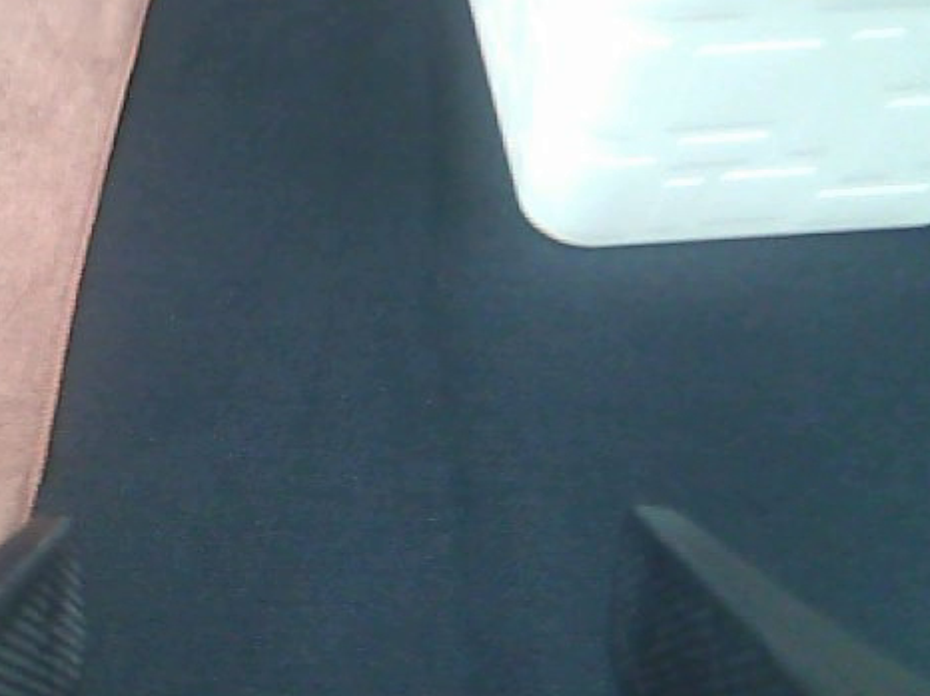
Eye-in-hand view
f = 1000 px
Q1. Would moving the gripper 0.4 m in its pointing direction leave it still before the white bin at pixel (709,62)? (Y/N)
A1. N.

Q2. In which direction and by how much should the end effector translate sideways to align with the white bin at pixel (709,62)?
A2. Right by 0.140 m.

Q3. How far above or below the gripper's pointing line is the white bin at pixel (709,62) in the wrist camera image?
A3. Up by 0.031 m.

